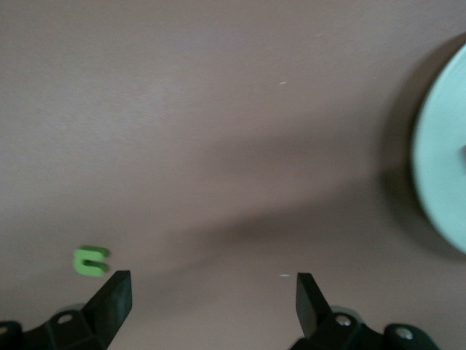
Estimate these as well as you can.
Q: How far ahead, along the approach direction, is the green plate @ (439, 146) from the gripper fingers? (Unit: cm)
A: Along the tool axis, the green plate @ (439, 146) sits beyond the tool tip by 6.4 cm.
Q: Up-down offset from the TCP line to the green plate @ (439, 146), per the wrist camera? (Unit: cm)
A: To line the gripper up with the green plate @ (439, 146) in its own frame, it must move 7.6 cm up.
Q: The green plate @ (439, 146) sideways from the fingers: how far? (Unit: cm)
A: Compared with the fingertips, the green plate @ (439, 146) sits off to the side by 17.3 cm right.
